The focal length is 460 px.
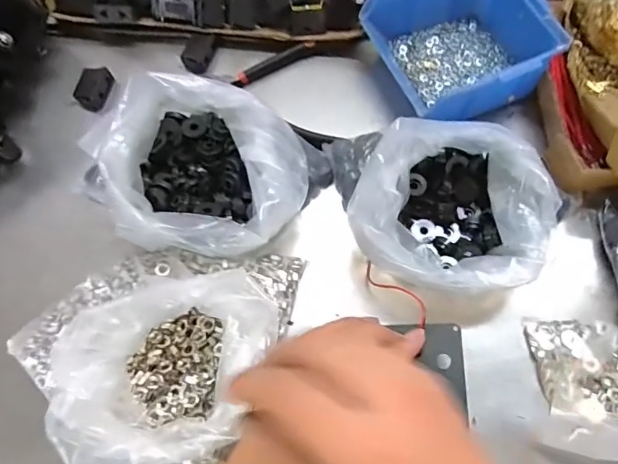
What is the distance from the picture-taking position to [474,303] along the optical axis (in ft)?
1.167

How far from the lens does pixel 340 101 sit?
16.96 inches

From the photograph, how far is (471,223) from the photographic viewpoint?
0.353m

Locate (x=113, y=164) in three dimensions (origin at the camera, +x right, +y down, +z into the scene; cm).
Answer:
(-13.0, -4.5, 32.1)

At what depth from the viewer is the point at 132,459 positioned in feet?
0.885

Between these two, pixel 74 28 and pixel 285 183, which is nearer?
pixel 285 183

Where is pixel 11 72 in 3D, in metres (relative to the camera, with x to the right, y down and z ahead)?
(-0.251, -0.136, 0.418)

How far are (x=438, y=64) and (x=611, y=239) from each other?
0.217 meters

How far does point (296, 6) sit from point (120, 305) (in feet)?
0.968

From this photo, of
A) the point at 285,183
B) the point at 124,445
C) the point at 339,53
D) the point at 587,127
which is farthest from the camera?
the point at 339,53

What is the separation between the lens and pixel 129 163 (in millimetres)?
333

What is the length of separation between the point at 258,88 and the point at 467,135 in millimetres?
202

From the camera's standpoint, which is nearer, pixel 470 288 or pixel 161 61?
pixel 470 288

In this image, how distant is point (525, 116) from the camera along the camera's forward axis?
41.5cm

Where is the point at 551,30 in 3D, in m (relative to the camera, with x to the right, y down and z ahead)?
(0.197, -0.163, 0.360)

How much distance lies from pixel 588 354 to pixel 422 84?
26.4 centimetres

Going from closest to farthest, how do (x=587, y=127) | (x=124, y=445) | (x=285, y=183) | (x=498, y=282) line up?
(x=124, y=445), (x=498, y=282), (x=285, y=183), (x=587, y=127)

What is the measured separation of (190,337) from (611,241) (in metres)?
0.328

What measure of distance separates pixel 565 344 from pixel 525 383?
0.134 feet

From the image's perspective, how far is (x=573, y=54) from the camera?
0.405 m

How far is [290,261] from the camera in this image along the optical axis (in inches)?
13.92

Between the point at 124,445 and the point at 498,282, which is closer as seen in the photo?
the point at 124,445

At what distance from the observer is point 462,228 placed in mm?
354
